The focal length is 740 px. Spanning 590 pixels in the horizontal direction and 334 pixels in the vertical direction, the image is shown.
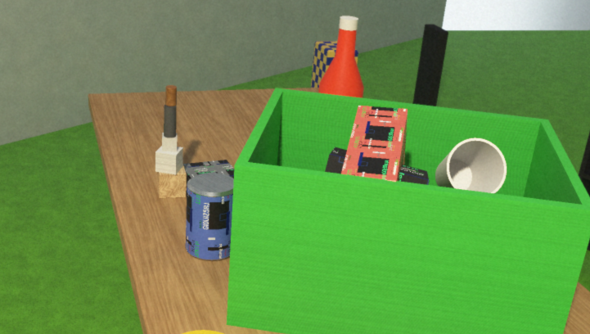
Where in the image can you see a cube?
(169, 143)

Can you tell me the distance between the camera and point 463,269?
858mm

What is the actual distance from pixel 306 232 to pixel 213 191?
20.9 centimetres

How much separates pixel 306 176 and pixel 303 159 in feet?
1.00

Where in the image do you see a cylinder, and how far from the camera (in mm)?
[171, 96], 1188 mm

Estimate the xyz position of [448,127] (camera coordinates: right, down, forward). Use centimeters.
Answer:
(22.4, -5.8, 109.4)

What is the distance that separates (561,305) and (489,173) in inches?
7.39

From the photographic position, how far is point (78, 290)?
7.622ft

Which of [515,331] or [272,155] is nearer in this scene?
[515,331]

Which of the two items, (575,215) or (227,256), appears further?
(227,256)

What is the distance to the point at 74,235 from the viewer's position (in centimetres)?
263.1

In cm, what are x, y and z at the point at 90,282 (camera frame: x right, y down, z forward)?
(-65.6, 36.8, 237.0)

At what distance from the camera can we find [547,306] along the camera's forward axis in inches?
33.95

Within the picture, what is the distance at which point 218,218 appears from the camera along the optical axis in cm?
103.9

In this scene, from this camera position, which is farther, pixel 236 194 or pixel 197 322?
pixel 197 322

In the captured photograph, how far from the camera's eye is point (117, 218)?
119.0 centimetres

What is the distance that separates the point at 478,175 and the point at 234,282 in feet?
1.15

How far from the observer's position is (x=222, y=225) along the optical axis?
104.6 cm

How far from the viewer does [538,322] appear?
34.33 inches
